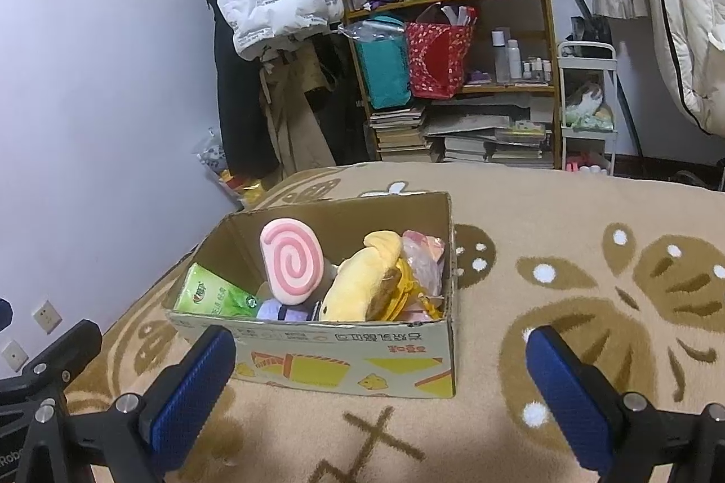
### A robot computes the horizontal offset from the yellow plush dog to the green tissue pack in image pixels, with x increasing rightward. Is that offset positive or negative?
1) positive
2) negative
2

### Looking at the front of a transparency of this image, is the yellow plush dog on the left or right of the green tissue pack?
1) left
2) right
2

